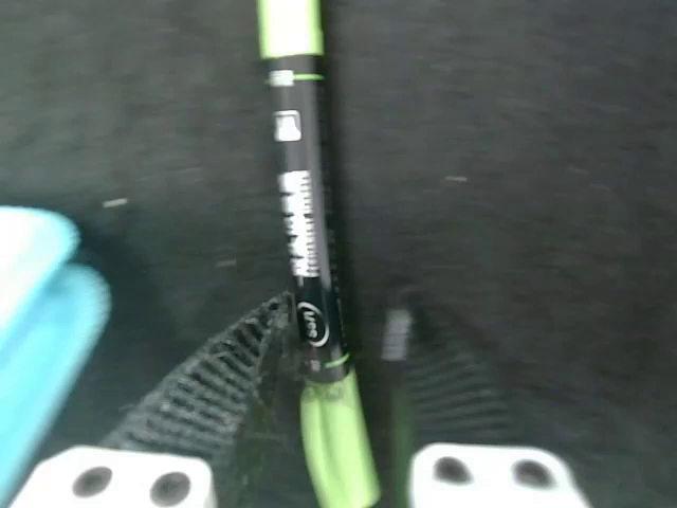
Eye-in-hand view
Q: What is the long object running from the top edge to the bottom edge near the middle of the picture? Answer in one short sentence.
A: It is a black marker or pen with bright green ends.
Q: Would you say pixel column 280, row 271 sits under 20 centimetres away from the camera?
A: Yes.
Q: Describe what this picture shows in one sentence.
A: A black marker with green ends lies on a dark surface between the open, ridged black fingers of a gripper, with a blurry light blue object at the left edge.
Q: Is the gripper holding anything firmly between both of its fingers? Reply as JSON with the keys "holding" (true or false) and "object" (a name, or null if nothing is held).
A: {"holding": false, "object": null}
Q: From where this photo was taken, how far away is pixel column 510, row 216? Reply in plain English.
A: Its depth is about 11.4 centimetres.
Q: Camera-to-pixel column 74, row 72 range? Reply in plain English.
A: About 11.1 centimetres.
Q: Depth reading at the green-capped pen at pixel column 302, row 212? Reply in plain English.
A: Somewhere near 10.4 centimetres.
